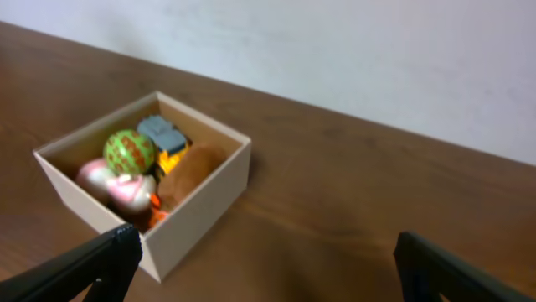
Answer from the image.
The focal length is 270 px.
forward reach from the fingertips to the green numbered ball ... 25 cm
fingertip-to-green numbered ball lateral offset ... left 18 cm
